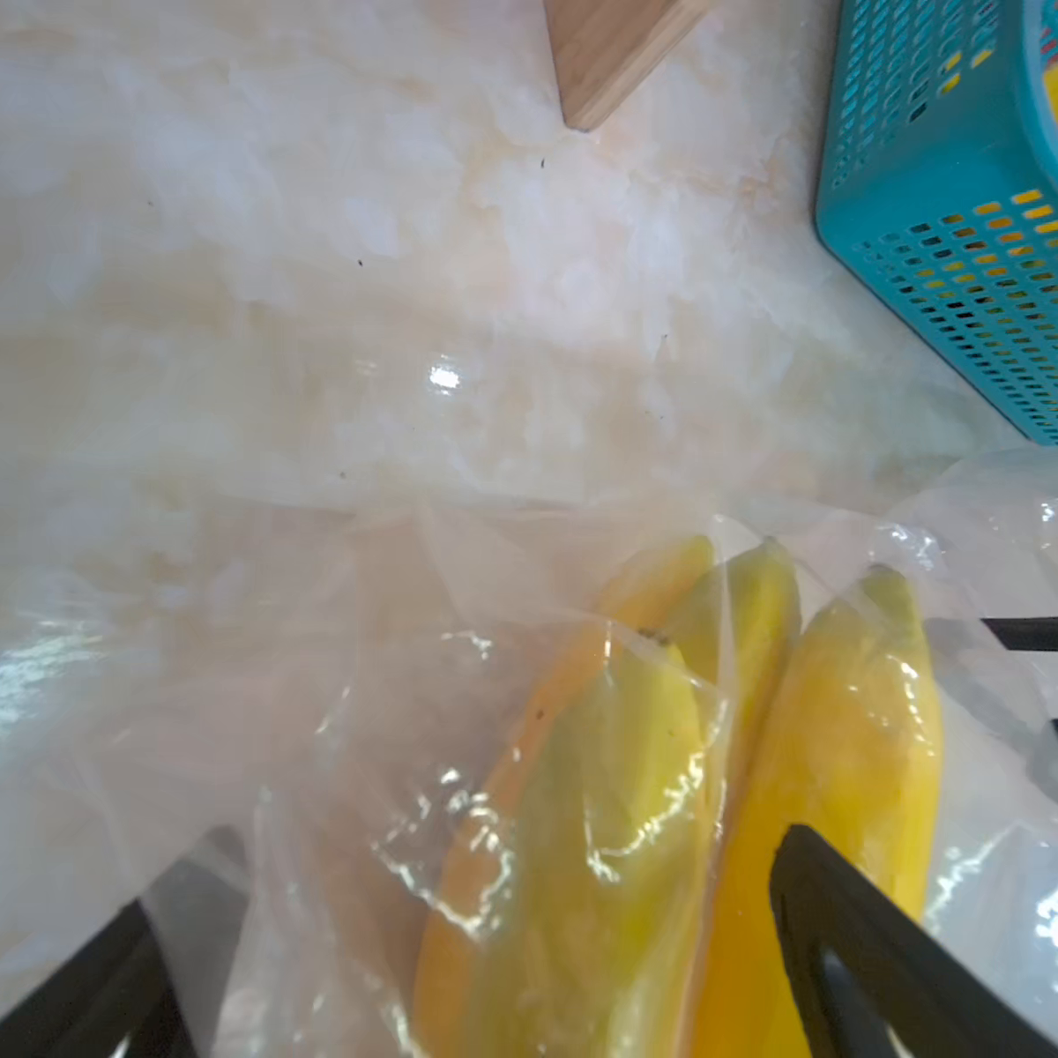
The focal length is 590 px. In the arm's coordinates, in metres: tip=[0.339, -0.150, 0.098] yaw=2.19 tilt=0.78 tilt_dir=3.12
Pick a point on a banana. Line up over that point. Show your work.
Banana: pixel (845, 773)
Spot straight below the gripper: (357, 744)
Offset right in the image ≈ 0.066 m
Offset up in the image ≈ 0.006 m (measured in the arm's xy plane; from this camera angle, the point appears below the landing spot)
Image right, in the arm's axes = (cos(yaw), sin(yaw)) = (cos(2.19), sin(2.19)) = (-0.580, 0.814)
Image up, in the arm's axes = (-sin(yaw), cos(yaw)) = (-0.814, -0.580)
Move = offset right * image right + offset up * image up = 0.066 * (-0.580, 0.814) + 0.006 * (-0.814, -0.580) = (-0.043, 0.050) m
Goal = tip + move = (0.339, -0.150) + (-0.043, 0.050) = (0.296, -0.100) m
Length of the move = sqrt((-0.043)^2 + 0.050^2) = 0.066 m
Lined up to begin with (within 0.02 m)? 0.066 >= 0.02, so no
